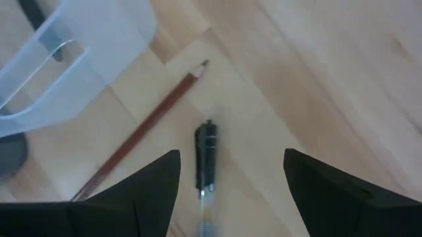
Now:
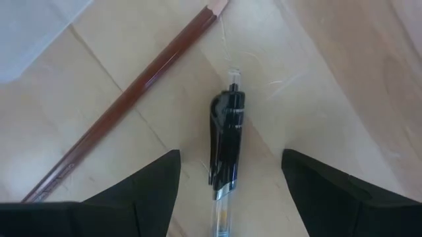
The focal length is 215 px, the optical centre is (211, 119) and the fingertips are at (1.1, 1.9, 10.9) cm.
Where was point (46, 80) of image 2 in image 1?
[91, 119]
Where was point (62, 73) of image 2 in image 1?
[102, 114]
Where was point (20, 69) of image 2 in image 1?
[75, 111]
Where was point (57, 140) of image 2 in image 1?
[95, 158]
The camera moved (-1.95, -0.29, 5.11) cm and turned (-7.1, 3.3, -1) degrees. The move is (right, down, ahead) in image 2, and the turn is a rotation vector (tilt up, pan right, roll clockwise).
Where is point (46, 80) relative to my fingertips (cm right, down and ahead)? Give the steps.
Same point in image 1: (91, 119)
Lens distortion: small
Corrected for the turn = (91, 119) rotated by (7.1, -3.3, 1) degrees = (73, 89)
Shift in x = 73 - 46 = 27 px
Pixels from centre = 73 - 211 = -138 px
Depth = (focal length · move right - pixels from centre · move ahead) / shift = (215 · (-1.95) - (-138) · 5.11) / 27 = (-419.25 - (-705.18)) / 27 = 285.93 / 27 = 10.6 cm
Right of the camera = (x - centre x) · depth / focal length = (46 - 211) · 10.6 / 215 = -8.1 cm
Down from the camera = (y - centre y) · depth / focal length = (80 - 119) · 10.6 / 215 = -1.9 cm
Offset = (right, down, depth) - fingertips = (-8.1, -1.9, 10.6) - (1.1, 1.9, 10.9) = (-9.2, -3.8, -0.3) cm
Is that point where the fingertips would close? no
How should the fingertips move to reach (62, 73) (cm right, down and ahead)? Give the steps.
Same point in image 1: (102, 114)
Lens distortion: small
Corrected for the turn = (102, 114) rotated by (7.1, -3.3, 1) degrees = (85, 84)
Shift in x = 85 - 62 = 23 px
Pixels from centre = 85 - 211 = -126 px
Depth = (focal length · move right - pixels from centre · move ahead) / shift = (215 · (-1.95) - (-126) · 5.11) / 23 = (-419.25 - (-643.86)) / 23 = 224.61 / 23 = 9.8 cm
Right of the camera = (x - centre x) · depth / focal length = (62 - 211) · 9.8 / 215 = -6.8 cm
Down from the camera = (y - centre y) · depth / focal length = (73 - 119) · 9.8 / 215 = -2.1 cm
Offset = (right, down, depth) - fingertips = (-6.8, -2.1, 9.8) - (1.1, 1.9, 10.9) = (-7.9, -4.0, -1.1) cm
Is that point where the fingertips would close? no
